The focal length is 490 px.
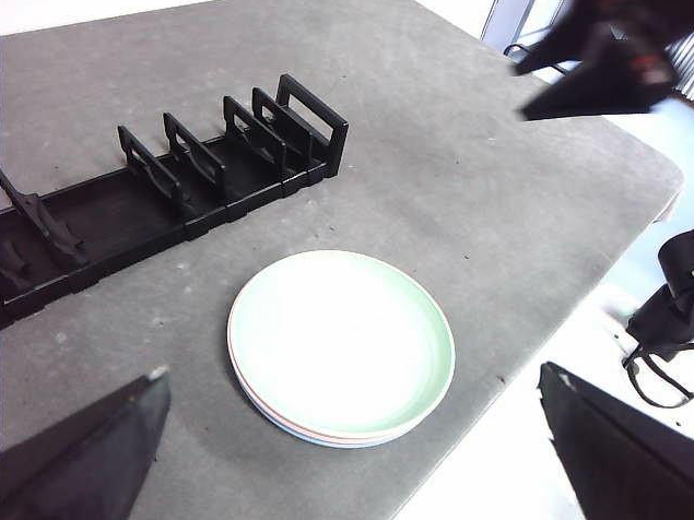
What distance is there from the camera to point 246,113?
0.58 metres

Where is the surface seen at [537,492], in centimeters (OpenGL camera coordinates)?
(16.7, -20.5, -43.6)

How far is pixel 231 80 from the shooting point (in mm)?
749

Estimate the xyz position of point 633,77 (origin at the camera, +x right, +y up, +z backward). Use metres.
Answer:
(0.171, 0.110, -0.296)

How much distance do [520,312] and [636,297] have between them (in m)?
0.19

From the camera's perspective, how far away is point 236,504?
1.229 ft

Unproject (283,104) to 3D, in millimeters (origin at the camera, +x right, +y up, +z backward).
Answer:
(-85, 210, -670)

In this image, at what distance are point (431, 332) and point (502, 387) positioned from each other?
8.8 centimetres

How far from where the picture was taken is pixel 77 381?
410 millimetres

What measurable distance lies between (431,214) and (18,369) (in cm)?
46.7

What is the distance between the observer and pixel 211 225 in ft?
1.78

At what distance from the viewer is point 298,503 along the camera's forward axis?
383mm

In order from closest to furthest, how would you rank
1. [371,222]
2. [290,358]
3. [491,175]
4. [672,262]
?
[290,358]
[672,262]
[371,222]
[491,175]

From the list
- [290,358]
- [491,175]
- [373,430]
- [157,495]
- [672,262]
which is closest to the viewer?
[157,495]

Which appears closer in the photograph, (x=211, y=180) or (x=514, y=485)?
(x=514, y=485)

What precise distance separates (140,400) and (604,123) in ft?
3.26

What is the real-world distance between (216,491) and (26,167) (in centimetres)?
41.1

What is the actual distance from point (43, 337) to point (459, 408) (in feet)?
1.23

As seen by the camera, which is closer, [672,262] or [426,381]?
[426,381]

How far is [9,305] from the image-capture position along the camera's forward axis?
420mm

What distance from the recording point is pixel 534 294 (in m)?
0.58

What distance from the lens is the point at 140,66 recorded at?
72.2 cm

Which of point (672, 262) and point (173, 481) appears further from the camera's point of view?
point (672, 262)
